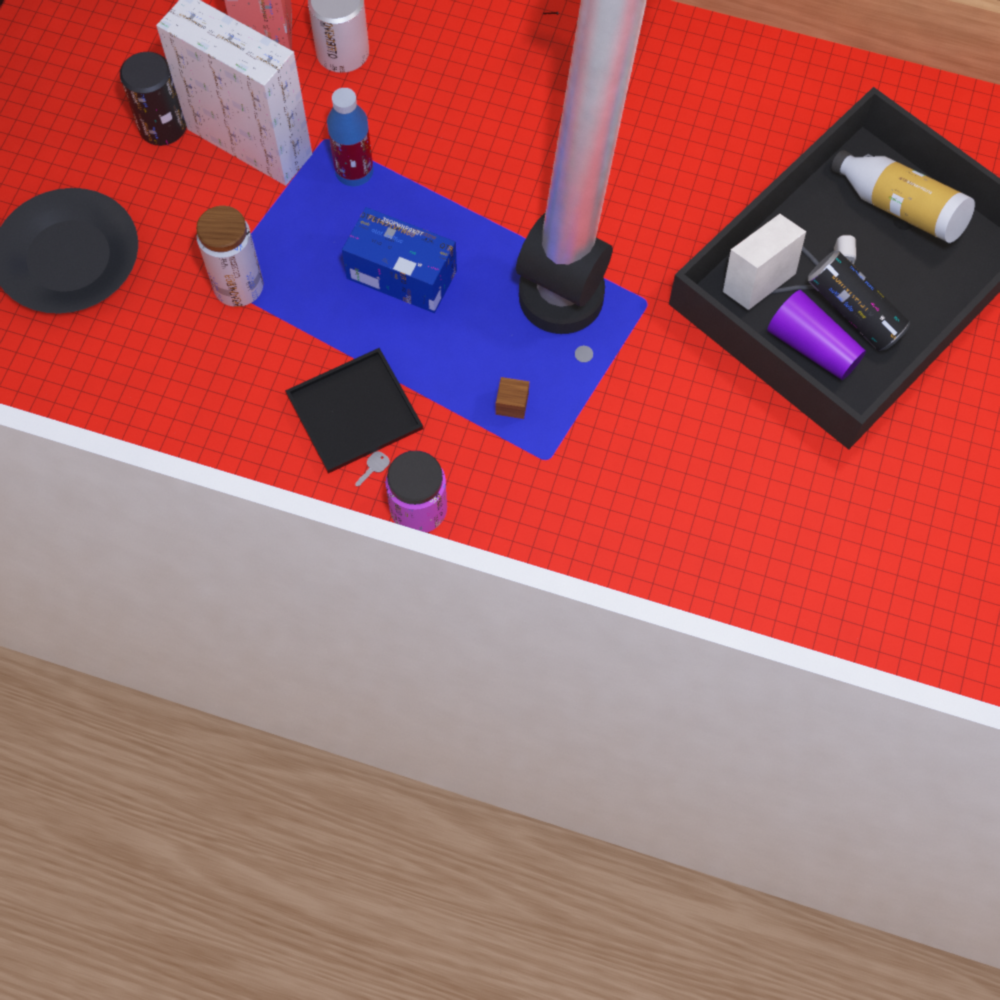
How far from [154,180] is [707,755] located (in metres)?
1.05

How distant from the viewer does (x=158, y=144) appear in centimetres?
208.1

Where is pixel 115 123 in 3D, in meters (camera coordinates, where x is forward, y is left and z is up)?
(2.102, 0.526, 0.515)

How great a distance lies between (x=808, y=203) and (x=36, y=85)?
107.0 centimetres

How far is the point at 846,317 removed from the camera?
1942 mm

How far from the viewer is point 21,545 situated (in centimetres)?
188.1

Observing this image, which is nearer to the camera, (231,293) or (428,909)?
(231,293)

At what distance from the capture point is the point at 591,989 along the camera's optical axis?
2308 mm

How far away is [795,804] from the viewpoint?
183.4cm

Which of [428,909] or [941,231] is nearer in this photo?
[941,231]

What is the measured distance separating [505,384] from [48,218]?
658 millimetres

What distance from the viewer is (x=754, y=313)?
1.99 m

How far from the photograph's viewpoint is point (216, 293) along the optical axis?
1976 millimetres

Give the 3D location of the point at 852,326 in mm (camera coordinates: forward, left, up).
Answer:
(1983, -455, 224)

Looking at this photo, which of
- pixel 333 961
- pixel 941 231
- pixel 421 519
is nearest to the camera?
pixel 421 519

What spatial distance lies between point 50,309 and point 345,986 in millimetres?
1087

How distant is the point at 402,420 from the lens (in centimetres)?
192.7

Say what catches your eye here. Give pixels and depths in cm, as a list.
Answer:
- can (339, 33): 205.7 cm
- plate (66, 250): 202.0 cm
